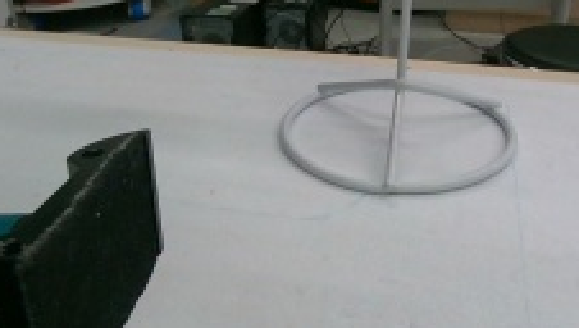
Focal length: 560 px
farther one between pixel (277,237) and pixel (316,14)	Pixel (316,14).
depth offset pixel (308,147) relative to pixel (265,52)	-14 centimetres.
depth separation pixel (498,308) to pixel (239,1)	148 centimetres.
